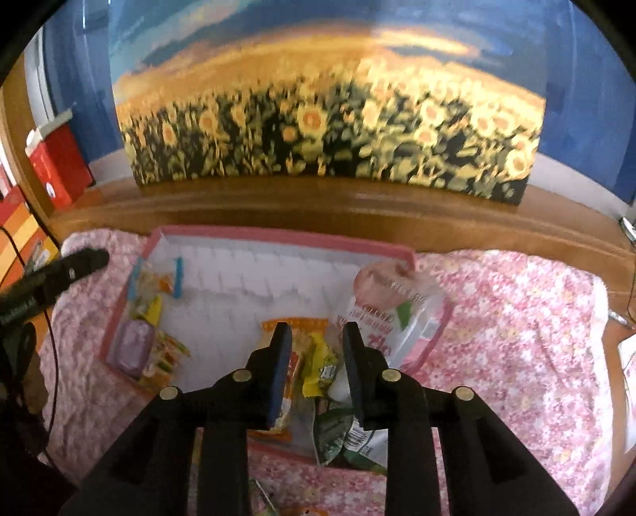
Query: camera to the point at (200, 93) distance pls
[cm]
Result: Roughly 18.0cm from the viewpoint.
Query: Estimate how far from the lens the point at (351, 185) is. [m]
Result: Looks like 0.216m.
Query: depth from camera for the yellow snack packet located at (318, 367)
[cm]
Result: The camera is 15.5cm from the yellow snack packet located at (318, 367).
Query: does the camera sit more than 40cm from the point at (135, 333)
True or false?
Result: false
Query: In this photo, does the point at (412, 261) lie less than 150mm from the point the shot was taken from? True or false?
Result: false
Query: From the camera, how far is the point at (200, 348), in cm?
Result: 19.2cm.
